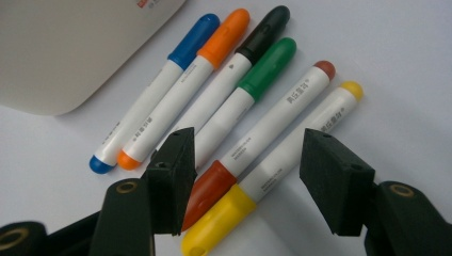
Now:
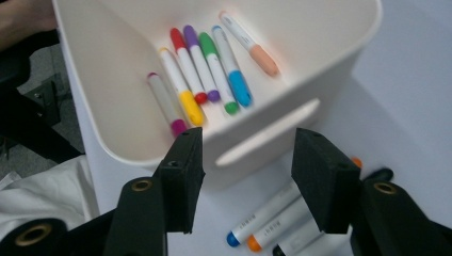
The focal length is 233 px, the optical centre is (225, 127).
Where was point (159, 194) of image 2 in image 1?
on the gripper
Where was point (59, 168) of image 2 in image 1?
out of view
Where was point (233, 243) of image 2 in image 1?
[101, 169]
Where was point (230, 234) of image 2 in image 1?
[93, 157]
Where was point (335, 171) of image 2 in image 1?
on the gripper
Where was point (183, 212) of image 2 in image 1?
on the gripper
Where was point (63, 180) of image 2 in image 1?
out of view
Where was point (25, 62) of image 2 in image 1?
out of view
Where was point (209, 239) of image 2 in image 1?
[78, 177]
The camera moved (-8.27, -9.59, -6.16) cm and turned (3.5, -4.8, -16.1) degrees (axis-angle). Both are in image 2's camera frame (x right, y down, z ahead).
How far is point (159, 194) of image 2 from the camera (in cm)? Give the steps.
In image 1: it moves with the camera, so can't triangulate
Depth by eye ≈ 6.4 cm
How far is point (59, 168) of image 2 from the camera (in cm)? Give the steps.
In image 1: out of view, so can't triangulate
Depth by eye ≈ 40.2 cm
